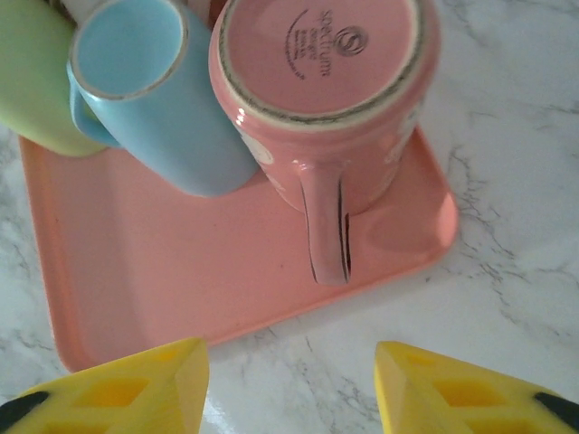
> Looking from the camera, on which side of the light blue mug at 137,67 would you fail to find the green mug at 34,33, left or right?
right
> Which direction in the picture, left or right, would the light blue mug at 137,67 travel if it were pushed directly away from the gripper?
left
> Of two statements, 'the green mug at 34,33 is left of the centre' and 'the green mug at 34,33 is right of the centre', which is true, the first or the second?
the first
